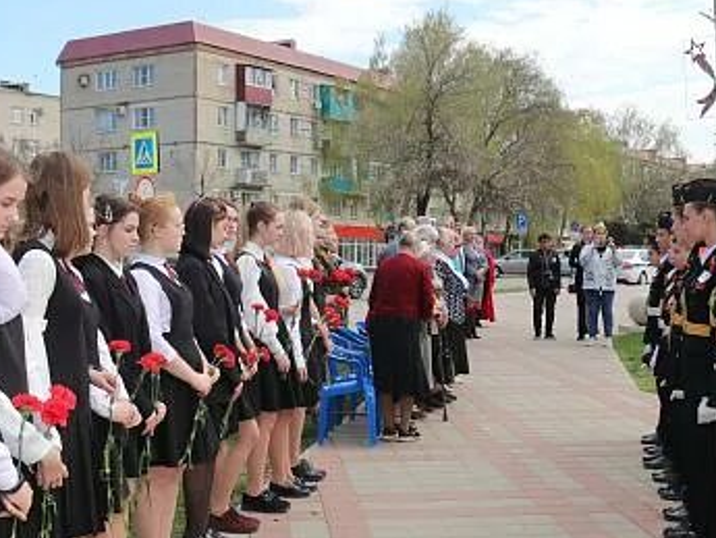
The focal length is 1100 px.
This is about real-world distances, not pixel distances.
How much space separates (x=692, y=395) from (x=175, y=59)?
60.5 metres

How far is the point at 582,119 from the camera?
6148 centimetres

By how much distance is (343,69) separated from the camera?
74642mm

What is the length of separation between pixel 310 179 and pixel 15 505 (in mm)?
70899

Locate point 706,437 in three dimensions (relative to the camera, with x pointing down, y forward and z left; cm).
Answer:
(92, 603, -190)

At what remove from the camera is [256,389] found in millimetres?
6630

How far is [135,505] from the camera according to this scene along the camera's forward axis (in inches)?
213

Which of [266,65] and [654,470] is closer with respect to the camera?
[654,470]

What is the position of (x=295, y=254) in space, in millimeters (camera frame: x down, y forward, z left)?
(-100, 7567, 431)

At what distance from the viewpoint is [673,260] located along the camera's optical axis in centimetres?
819

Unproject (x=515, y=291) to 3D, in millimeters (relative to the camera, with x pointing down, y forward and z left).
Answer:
(802, 38553, -5514)

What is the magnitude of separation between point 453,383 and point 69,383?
379 inches

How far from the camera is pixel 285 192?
234 ft

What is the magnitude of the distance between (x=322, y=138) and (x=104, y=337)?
67322 mm

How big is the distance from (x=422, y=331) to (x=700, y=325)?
3.99m

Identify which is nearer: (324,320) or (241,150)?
(324,320)

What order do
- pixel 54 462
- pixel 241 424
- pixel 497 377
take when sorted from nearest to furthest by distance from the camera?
pixel 54 462 < pixel 241 424 < pixel 497 377

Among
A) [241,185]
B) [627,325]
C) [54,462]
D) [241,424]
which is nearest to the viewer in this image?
[54,462]

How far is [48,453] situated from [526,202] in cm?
4836

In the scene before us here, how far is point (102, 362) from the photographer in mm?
4537

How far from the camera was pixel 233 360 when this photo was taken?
227 inches

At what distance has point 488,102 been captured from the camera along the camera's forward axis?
50.2 meters

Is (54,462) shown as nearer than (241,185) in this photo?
Yes
